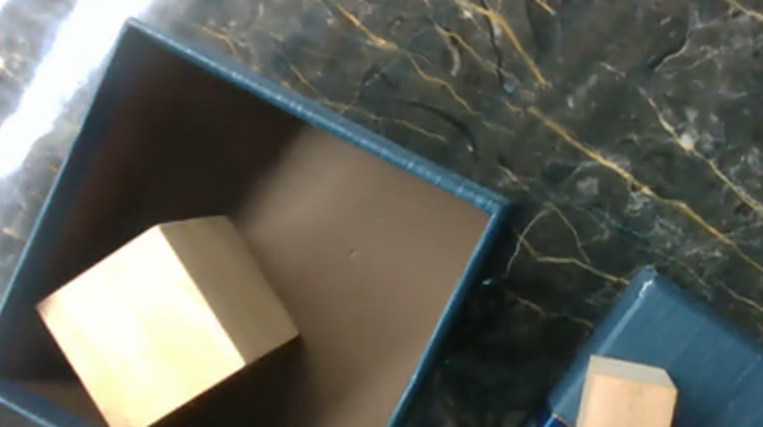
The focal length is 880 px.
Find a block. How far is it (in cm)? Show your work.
Pixel: (167, 316)
Opposite edges: (77, 372), (256, 263)
Size in the image = √((256 - 77)² + (372 - 263)²) = 210 px
Physical size ≈ 7.9 cm
Distance = focal length · physical size / size in the image = 880 · 7.9 / 210 = 33.1 cm
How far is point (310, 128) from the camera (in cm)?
36.8
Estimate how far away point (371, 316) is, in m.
0.371
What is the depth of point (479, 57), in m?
0.362
